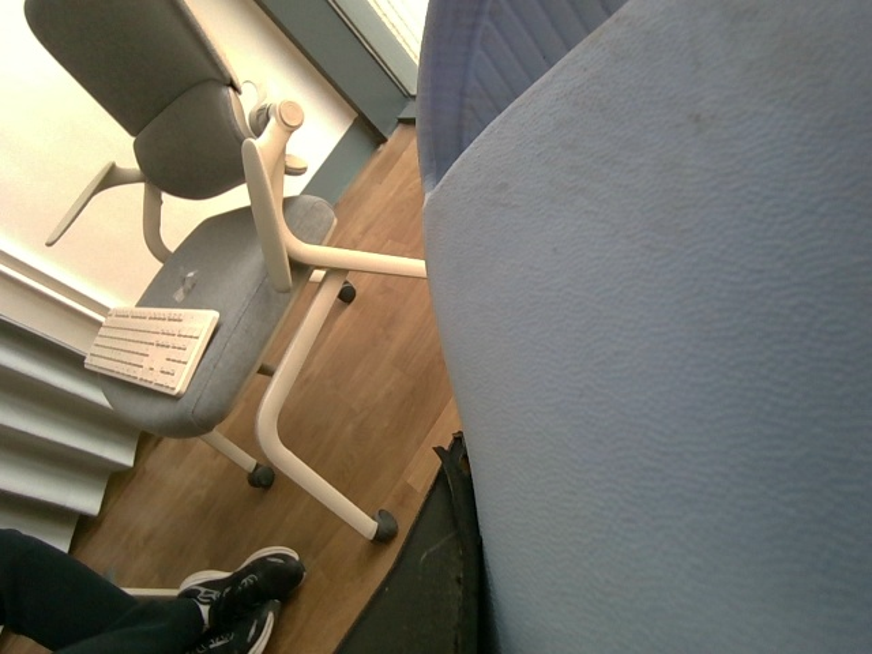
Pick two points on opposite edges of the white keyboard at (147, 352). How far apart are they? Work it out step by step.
Real size ≈ 12.9 cm
Endpoints: (137, 385), (161, 308)
Apparent size = √((161 - 137)² + (385 - 308)²) = 81 px
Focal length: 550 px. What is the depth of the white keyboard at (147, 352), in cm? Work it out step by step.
Distance from the camera = focal length × real size / apparent size = 550 × 12.9 / 81 = 87.6 cm
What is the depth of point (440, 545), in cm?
6.9
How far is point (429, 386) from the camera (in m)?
1.126
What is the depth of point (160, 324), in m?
0.837
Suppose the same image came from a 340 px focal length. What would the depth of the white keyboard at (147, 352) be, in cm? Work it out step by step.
Distance from the camera = focal length × real size / apparent size = 340 × 12.9 / 81 = 54.1 cm
